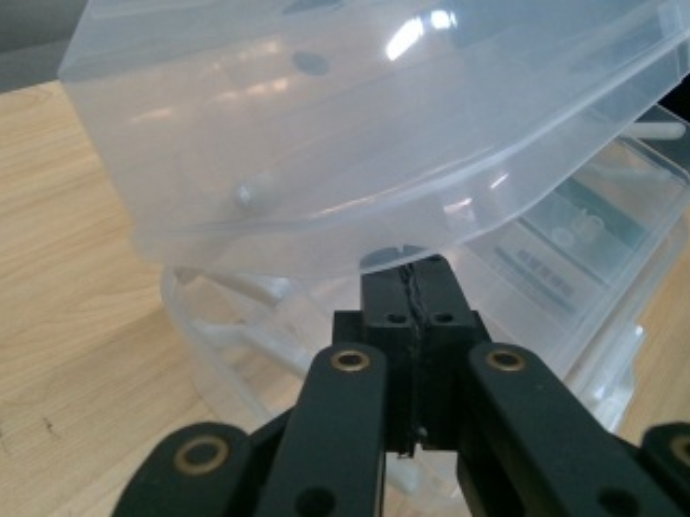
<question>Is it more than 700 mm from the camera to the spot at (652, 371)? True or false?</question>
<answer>False.</answer>
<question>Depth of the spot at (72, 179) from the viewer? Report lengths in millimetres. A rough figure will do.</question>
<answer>372</answer>
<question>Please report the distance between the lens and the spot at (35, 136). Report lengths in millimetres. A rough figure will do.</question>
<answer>393</answer>
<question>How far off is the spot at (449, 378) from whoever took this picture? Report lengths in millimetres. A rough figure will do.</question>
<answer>82</answer>
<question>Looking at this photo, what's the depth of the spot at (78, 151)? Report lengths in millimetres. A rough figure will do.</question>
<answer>391</answer>
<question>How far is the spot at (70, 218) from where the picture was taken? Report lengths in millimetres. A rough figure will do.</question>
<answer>350</answer>
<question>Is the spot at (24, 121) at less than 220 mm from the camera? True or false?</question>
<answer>False.</answer>
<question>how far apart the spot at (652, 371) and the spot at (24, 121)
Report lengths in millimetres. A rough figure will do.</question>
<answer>556</answer>
